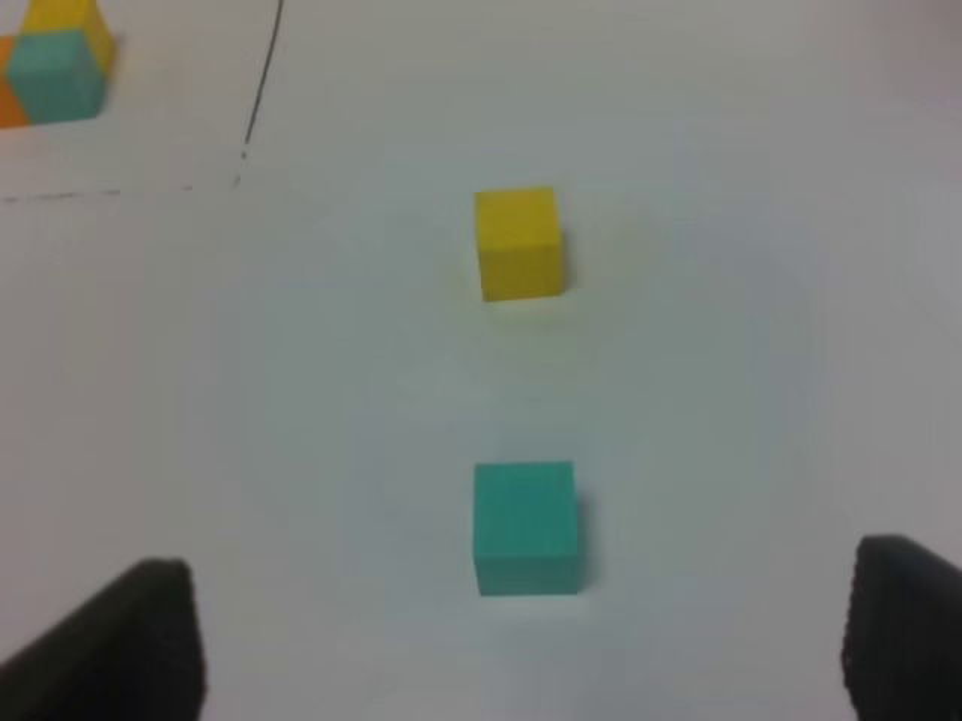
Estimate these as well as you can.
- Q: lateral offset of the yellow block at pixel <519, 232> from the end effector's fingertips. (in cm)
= right by 1.5
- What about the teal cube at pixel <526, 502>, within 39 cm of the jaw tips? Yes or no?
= yes
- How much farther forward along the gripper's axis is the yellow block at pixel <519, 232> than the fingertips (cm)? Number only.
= 30.2
